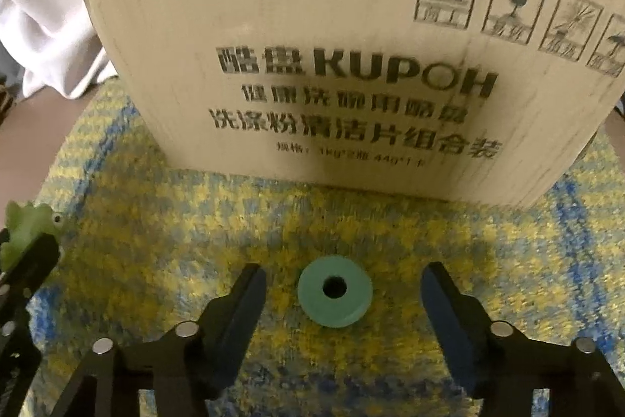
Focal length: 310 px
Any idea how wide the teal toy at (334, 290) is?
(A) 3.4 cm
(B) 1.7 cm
A

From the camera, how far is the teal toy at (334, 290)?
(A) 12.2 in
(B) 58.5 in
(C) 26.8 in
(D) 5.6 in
D

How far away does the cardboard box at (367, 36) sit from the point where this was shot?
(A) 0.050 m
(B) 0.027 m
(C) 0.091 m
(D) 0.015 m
C

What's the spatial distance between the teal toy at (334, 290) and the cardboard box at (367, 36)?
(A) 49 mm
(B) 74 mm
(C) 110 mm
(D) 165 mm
C

